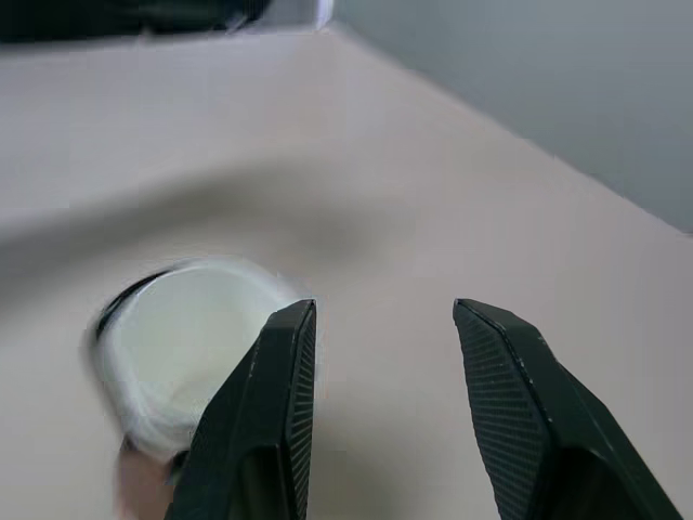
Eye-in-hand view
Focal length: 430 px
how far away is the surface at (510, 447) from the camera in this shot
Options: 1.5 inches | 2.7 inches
2.7 inches
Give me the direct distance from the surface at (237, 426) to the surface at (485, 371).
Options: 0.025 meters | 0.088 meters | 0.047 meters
0.047 meters
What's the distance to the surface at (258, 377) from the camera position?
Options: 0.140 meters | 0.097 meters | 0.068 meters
0.068 meters
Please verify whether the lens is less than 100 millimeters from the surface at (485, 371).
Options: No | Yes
Yes
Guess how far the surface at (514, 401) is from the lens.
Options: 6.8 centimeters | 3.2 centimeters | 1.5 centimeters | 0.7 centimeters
6.8 centimeters
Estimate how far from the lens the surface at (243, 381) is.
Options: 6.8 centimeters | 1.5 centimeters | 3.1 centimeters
6.8 centimeters
